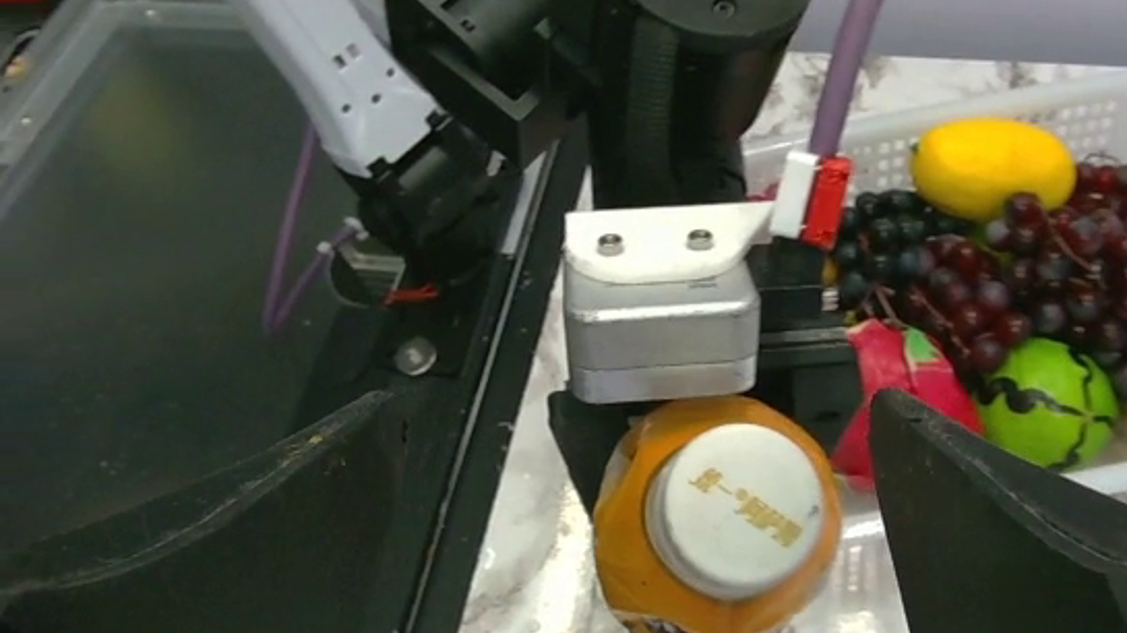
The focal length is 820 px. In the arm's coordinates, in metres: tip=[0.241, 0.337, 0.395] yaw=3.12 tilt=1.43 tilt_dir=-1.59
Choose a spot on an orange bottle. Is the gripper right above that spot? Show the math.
Orange bottle: pixel (718, 507)
Where the gripper would land: (647, 470)
Gap right in the picture: about 0.015 m
Gap up in the picture: about -0.017 m
Picture right, in the arm's axes = (cos(yaw), sin(yaw)) = (cos(3.12), sin(3.12)) = (-1.000, 0.022)
Picture up, in the arm's axes = (-sin(yaw), cos(yaw)) = (-0.022, -1.000)
Move = gap right * picture right + gap up * picture up = 0.015 * (-1.000, 0.022) + (-0.017) * (-0.022, -1.000) = (-0.015, 0.017) m
Target = tip + move = (0.241, 0.337) + (-0.015, 0.017) = (0.226, 0.354) m
Length of the move = sqrt((-0.015)^2 + 0.017^2) = 0.023 m
Lined up (within 0.02 m)? 0.023 >= 0.02, so no
